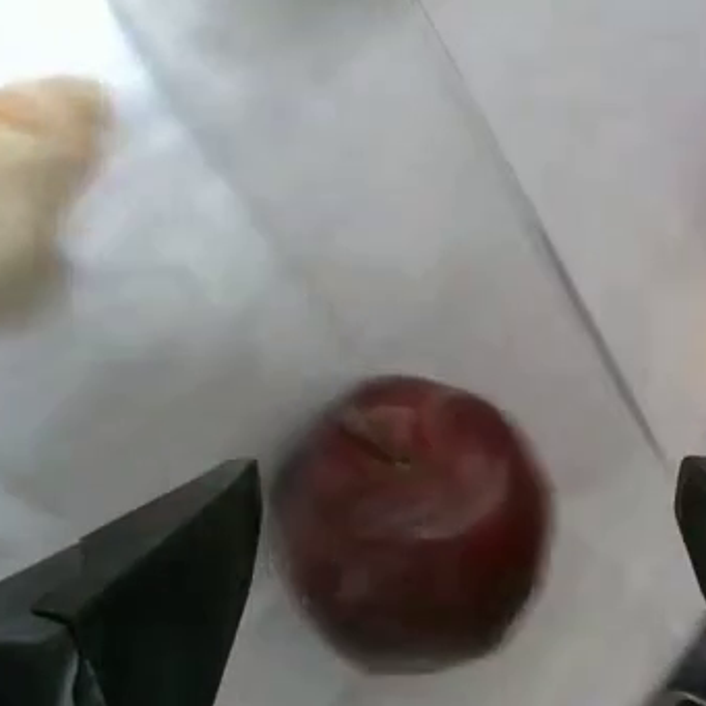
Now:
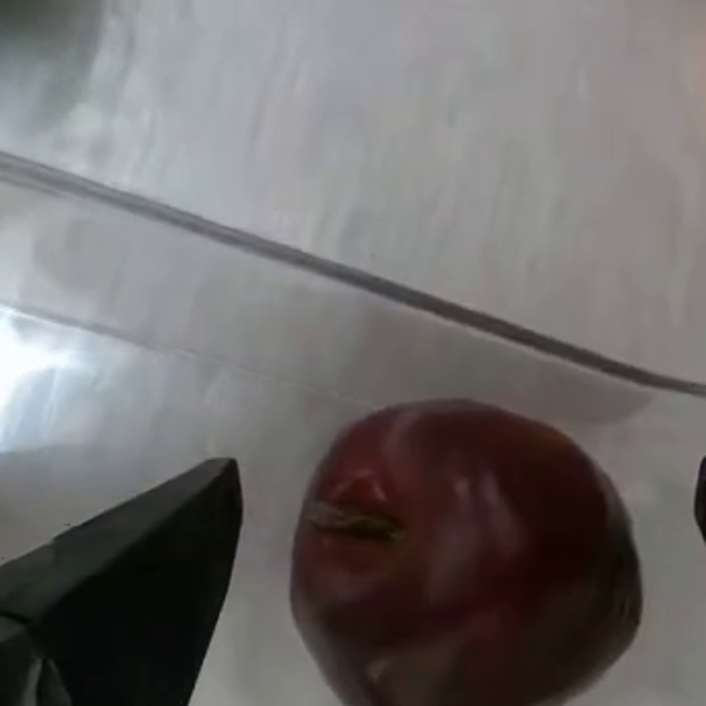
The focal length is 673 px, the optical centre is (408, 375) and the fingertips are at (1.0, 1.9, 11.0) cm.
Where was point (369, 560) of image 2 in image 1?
[370, 474]
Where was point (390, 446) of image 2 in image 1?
[430, 403]
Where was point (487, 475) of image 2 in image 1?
[498, 461]
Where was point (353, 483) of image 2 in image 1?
[389, 412]
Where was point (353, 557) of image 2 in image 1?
[358, 466]
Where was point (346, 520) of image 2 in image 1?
[368, 436]
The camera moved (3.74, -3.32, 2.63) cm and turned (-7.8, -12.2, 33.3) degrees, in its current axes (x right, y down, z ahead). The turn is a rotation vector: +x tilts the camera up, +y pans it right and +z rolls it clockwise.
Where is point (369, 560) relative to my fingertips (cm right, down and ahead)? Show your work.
Same point in image 1: (370, 474)
Lens distortion: small
With the camera's turn undone = (370, 474) rotated by (7.8, 12.2, -33.3) degrees = (541, 351)
Parallax in y = 351 − 560 = -209 px
Pixels from centre = 351 − 375 = -24 px
Depth = (focal length × move down − pixels from centre × move ahead) ÷ parallax = (673 × (-3.32) − (-24) × 2.63) ÷ (-209) = (-2234.36 − (-63.12)) ÷ (-209) = -2171.24 ÷ (-209) = 10.4 cm
Right of the camera = (x − centre x) × depth ÷ focal length = (369 − 408) × 10.4 ÷ 673 = -0.6 cm
Down from the camera = (y − centre y) × depth ÷ focal length = (560 − 375) × 10.4 ÷ 673 = 2.9 cm
Offset = (right, down, depth) − fingertips = (-0.6, 2.9, 10.4) − (1.0, 1.9, 11.0) = (-1.6, 1.0, -0.6) cm
Between the fingers? yes
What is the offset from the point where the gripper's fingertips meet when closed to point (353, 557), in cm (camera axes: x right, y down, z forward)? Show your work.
Same point in image 1: (358, 466)
Lens distortion: small
With the camera's turn undone = (358, 466) rotated by (7.8, 12.2, -33.3) degrees = (527, 351)
Parallax in y = 351 − 557 = -206 px
Pixels from centre = 351 − 375 = -24 px
Depth = (focal length × move down − pixels from centre × move ahead) ÷ parallax = (673 × (-3.32) − (-24) × 2.63) ÷ (-206) = (-2234.36 − (-63.12)) ÷ (-206) = -2171.24 ÷ (-206) = 10.5 cm
Right of the camera = (x − centre x) × depth ÷ focal length = (353 − 408) × 10.5 ÷ 673 = -0.9 cm
Down from the camera = (y − centre y) × depth ÷ focal length = (557 − 375) × 10.5 ÷ 673 = 2.8 cm
Offset = (right, down, depth) − fingertips = (-0.9, 2.8, 10.5) − (1.0, 1.9, 11.0) = (-1.9, 0.9, -0.5) cm
Between the fingers? yes
